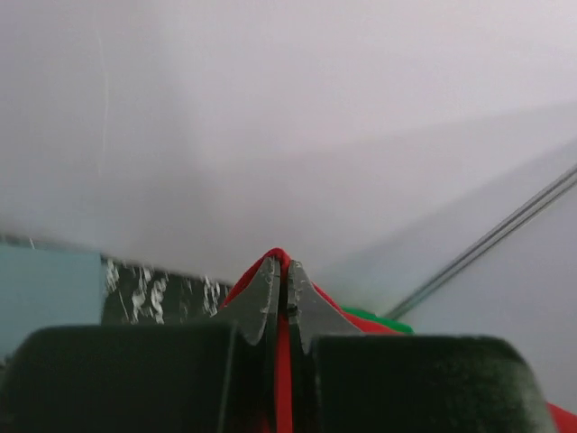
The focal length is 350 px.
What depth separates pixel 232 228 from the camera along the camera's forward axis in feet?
2.626

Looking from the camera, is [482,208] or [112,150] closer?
[112,150]

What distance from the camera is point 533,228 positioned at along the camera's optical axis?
91.7cm

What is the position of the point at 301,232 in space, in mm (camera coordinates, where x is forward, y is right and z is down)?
(848, 28, 30)

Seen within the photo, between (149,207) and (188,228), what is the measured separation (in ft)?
0.330

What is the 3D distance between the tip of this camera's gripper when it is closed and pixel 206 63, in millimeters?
479

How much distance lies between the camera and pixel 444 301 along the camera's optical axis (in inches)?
42.14

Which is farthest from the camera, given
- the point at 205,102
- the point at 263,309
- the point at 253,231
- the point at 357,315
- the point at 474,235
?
the point at 357,315

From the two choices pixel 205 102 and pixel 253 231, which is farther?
pixel 253 231

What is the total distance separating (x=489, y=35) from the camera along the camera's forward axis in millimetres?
578

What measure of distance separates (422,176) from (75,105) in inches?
26.79

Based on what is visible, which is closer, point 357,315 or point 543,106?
point 543,106

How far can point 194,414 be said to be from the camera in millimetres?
30

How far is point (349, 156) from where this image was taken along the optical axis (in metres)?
0.708

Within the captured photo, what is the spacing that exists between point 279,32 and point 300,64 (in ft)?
0.198

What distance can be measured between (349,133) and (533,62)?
35.0 cm

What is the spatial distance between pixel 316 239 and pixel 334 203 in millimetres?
122

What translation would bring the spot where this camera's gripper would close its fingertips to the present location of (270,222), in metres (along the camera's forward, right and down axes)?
(0.657, -0.041, -0.014)

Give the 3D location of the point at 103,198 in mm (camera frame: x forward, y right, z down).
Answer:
(679, -363, -42)

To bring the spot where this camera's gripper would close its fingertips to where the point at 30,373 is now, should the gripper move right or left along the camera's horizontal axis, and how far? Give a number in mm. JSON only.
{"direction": "left", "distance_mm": 22}

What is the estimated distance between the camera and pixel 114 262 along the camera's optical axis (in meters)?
0.790

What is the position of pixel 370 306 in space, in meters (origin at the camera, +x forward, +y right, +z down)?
(1.172, 0.268, 0.288)

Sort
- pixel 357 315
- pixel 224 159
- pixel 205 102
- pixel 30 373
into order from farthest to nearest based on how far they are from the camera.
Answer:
pixel 357 315
pixel 224 159
pixel 205 102
pixel 30 373

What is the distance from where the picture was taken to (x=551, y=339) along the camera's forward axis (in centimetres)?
81.8

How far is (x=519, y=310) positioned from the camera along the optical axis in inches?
35.04

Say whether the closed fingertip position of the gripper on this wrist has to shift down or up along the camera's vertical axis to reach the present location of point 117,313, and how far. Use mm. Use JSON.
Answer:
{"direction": "down", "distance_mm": 172}

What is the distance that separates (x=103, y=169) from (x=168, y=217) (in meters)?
0.163
